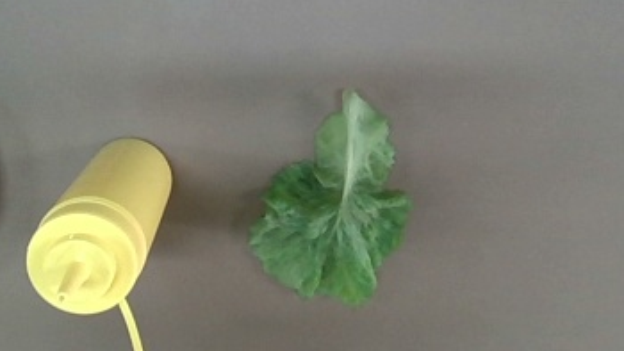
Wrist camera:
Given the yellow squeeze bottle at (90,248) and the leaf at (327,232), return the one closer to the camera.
The yellow squeeze bottle is nearer.
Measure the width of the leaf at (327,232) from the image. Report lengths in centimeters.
I'd estimate 10.9 cm.
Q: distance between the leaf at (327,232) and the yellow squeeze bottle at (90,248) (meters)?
Around 0.214 m, point to point.
